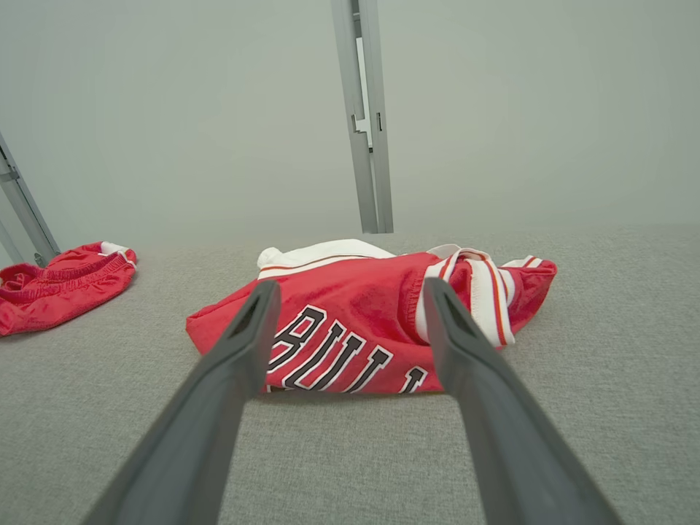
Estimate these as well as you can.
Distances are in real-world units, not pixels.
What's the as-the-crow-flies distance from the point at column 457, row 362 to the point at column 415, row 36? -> about 72.1 cm
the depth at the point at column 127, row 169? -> about 91.5 cm
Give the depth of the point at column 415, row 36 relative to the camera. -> about 65.0 cm
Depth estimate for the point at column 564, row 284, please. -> about 34.3 cm
